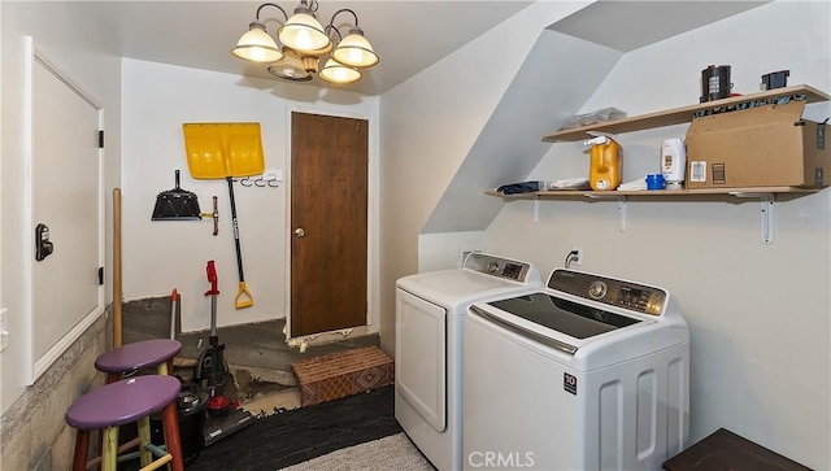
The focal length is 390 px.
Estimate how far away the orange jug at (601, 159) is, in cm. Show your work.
Opposite edges: (602, 133), (602, 190)
True size ≈ 29.0 cm
Size in pixels = 190 - 133 = 57 px
Depth = focal length × true size / size in pixels = 390 × 29.0 / 57 = 198.4 cm
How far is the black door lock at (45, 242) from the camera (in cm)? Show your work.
Opposite edges: (43, 223), (44, 260)
True size ≈ 13.7 cm
Size in pixels = √((44 - 43)² + (260 - 223)²) = 37 px
Depth = focal length × true size / size in pixels = 390 × 13.7 / 37 = 144.4 cm
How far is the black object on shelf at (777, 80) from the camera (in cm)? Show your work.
Opposite edges: (761, 80), (789, 75)
True size ≈ 10.5 cm
Size in pixels = √((789 - 761)² + (80 - 75)²) = 28 px
Depth = focal length × true size / size in pixels = 390 × 10.5 / 28 = 146.2 cm
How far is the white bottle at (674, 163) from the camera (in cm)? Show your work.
Opposite edges: (672, 138), (672, 188)
True size ≈ 21.9 cm
Size in pixels = 188 - 138 = 50 px
Depth = focal length × true size / size in pixels = 390 × 21.9 / 50 = 170.8 cm
